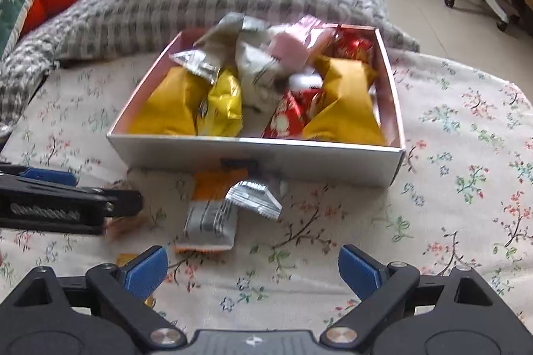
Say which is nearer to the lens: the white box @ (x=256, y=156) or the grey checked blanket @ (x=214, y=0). The white box
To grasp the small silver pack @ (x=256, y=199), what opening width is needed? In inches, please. Approximately 0.9 in
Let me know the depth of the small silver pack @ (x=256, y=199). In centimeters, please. Approximately 20.5 cm
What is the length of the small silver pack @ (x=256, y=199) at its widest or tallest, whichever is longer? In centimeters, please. Approximately 3.8 cm
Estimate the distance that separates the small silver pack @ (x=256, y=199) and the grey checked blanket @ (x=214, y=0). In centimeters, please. Approximately 31.4 cm
